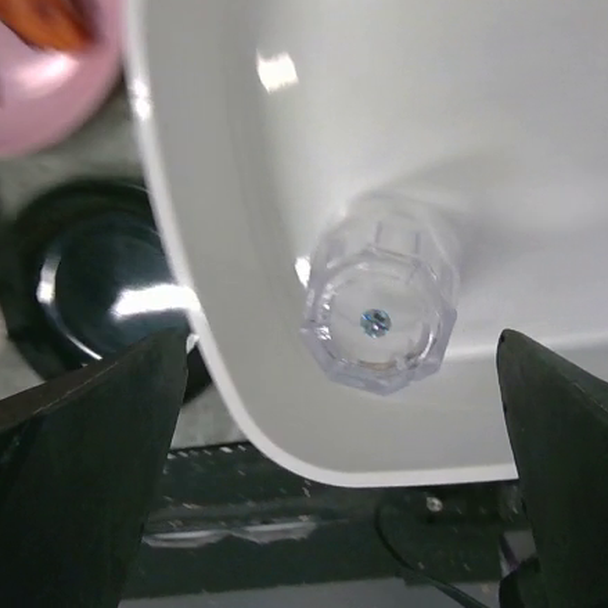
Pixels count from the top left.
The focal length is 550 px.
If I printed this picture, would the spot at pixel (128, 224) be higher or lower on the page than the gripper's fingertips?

The spot at pixel (128, 224) is higher in the picture.

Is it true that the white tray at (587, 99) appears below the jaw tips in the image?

No.

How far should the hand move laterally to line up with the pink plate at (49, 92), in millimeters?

My estimate is 170 mm left.

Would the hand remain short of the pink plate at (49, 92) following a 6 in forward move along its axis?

Yes.

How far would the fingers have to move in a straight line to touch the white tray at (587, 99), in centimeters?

20.7 cm away.

